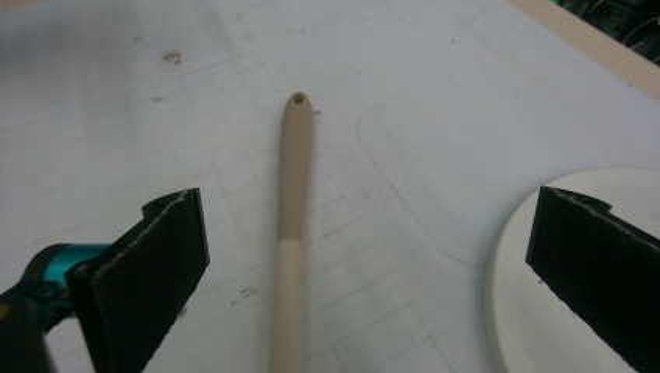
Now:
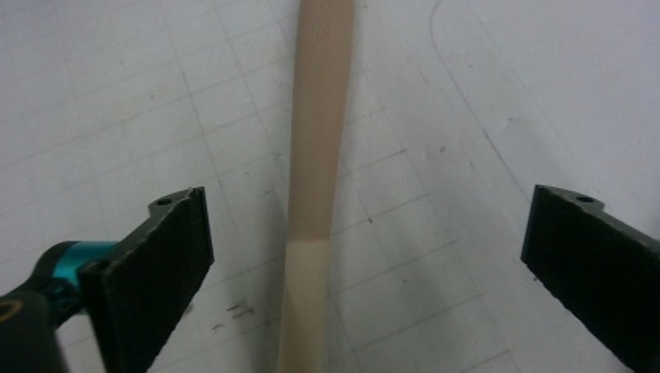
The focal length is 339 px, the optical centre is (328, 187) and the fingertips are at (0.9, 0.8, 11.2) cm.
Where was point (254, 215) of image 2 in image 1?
[257, 237]
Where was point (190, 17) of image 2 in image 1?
[216, 130]
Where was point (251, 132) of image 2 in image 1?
[254, 192]
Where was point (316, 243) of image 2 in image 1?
[293, 241]
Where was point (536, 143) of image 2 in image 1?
[420, 189]
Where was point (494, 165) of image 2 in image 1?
[396, 202]
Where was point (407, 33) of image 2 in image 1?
[344, 134]
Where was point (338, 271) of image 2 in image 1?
[307, 265]
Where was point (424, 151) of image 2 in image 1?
[356, 196]
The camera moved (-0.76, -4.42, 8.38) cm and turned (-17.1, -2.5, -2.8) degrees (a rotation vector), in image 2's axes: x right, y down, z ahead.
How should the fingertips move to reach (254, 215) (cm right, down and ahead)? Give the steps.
Same point in image 1: (257, 237)
Lens distortion: small
Corrected for the turn = (257, 237) rotated by (17.1, 2.5, 2.8) degrees = (272, 132)
Shift in y = 132 − 215 = -83 px
Pixels from centre = 132 − 187 = -55 px
Depth = (focal length × move down − pixels from centre × move ahead) / shift = (339 × (-4.42) − (-55) × 8.38) / (-83) = (-1498.38 − (-460.9)) / (-83) = -1037.48 / (-83) = 12.5 cm
Right of the camera = (x − centre x) × depth / focal length = (254 − 328) × 12.5 / 339 = -2.7 cm
Down from the camera = (y − centre y) × depth / focal length = (215 − 187) × 12.5 / 339 = 1.0 cm
Offset = (right, down, depth) − fingertips = (-2.7, 1.0, 12.5) − (0.9, 0.8, 11.2) = (-3.6, 0.2, 1.3) cm
Would the fingertips close on that exact spot? maybe
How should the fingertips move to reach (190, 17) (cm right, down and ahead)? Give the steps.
Same point in image 1: (216, 130)
Lens distortion: small
Corrected for the turn = (216, 130) rotated by (17.1, 2.5, 2.8) degrees = (227, 13)
Shift in x = 227 − 190 = 37 px
Pixels from centre = 227 − 328 = -101 px
Depth = (focal length × move right − pixels from centre × move ahead) / shift = (339 × (-0.76) − (-101) × 8.38) / 37 = (-257.64 − (-846.38)) / 37 = 588.74 / 37 = 15.9 cm
Right of the camera = (x − centre x) × depth / focal length = (190 − 328) × 15.9 / 339 = -6.5 cm
Down from the camera = (y − centre y) × depth / focal length = (17 − 187) × 15.9 / 339 = -8.0 cm
Offset = (right, down, depth) − fingertips = (-6.5, -8.0, 15.9) − (0.9, 0.8, 11.2) = (-7.4, -8.8, 4.7) cm
Would the fingertips close on that exact spot? no
